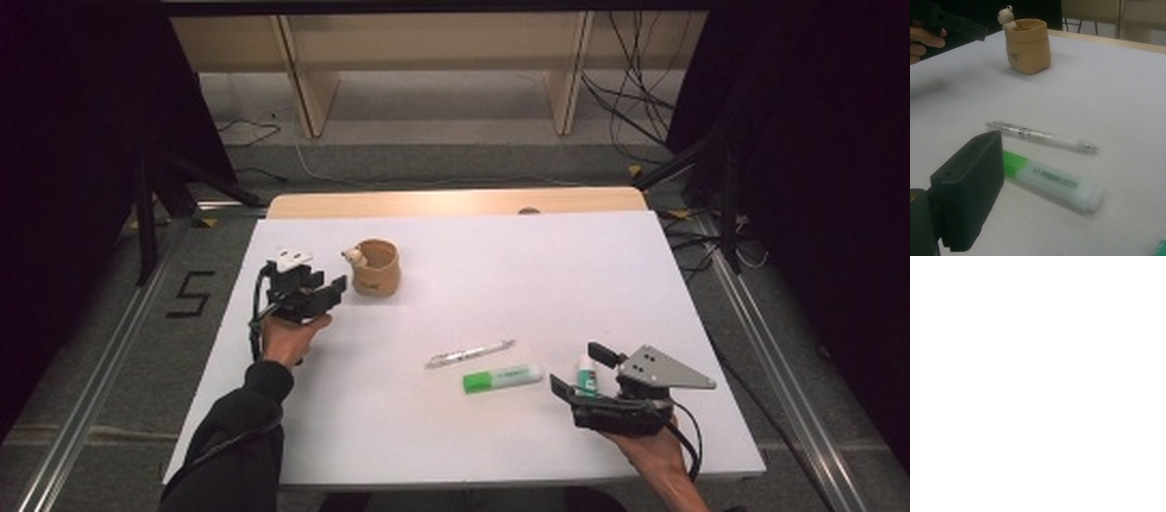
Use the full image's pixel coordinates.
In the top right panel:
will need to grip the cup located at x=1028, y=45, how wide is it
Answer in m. Looks like 0.074 meters.
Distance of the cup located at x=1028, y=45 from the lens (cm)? I'd say 37.9 centimeters.
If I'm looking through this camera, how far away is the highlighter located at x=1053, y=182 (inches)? 8.1 inches.
